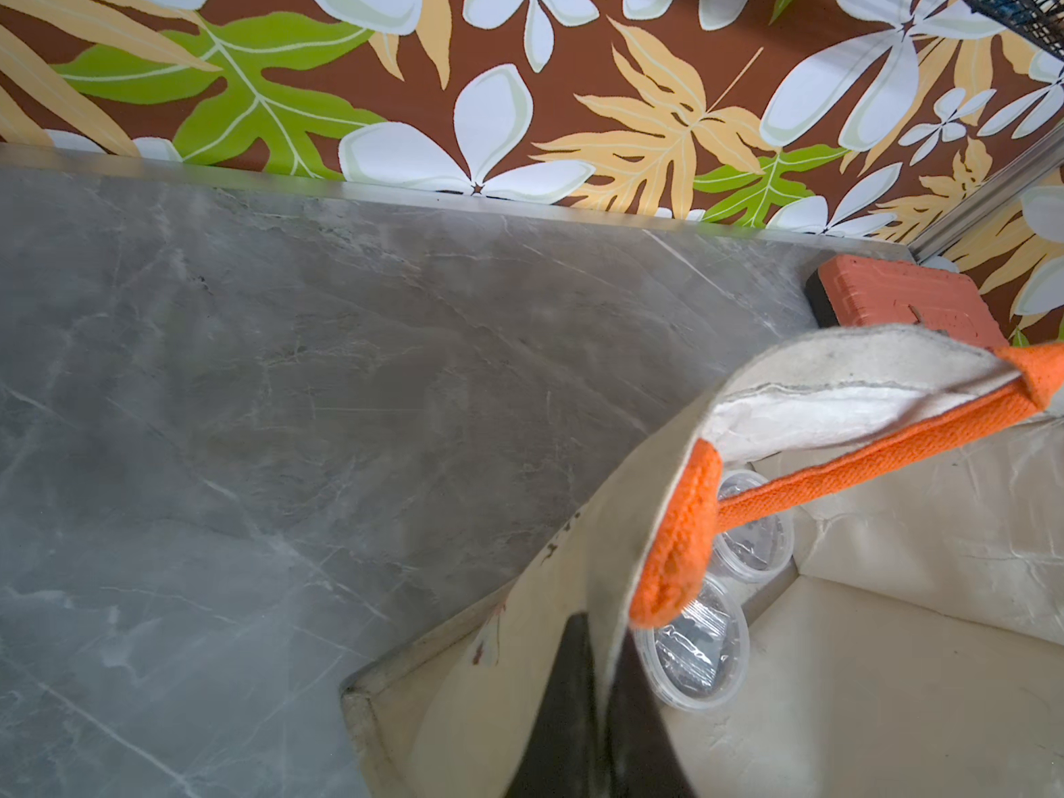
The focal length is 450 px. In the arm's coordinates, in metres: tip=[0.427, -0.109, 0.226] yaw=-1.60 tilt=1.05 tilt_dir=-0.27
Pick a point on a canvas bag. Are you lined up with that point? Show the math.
Canvas bag: at (999, 641)
Going straight down, the gripper lands at: (458, 666)
Offset right in the picture ≈ 0.273 m
Offset up in the picture ≈ 0.009 m
Picture right, in the arm's axes = (cos(yaw), sin(yaw)) = (cos(-1.60), sin(-1.60)) = (-0.029, -1.000)
Picture up, in the arm's axes = (-sin(yaw), cos(yaw)) = (1.000, -0.029)
Move = offset right · picture right + offset up · picture up = 0.273 · (-0.029, -1.000) + 0.009 · (1.000, -0.029) = (0.001, -0.273) m
Goal = tip + move = (0.427, -0.109) + (0.001, -0.273) = (0.428, -0.382) m
Length of the move = √(0.001² + (-0.273)²) = 0.273 m
Lined up (within 0.02 m)? 0.273 ≥ 0.02, so no
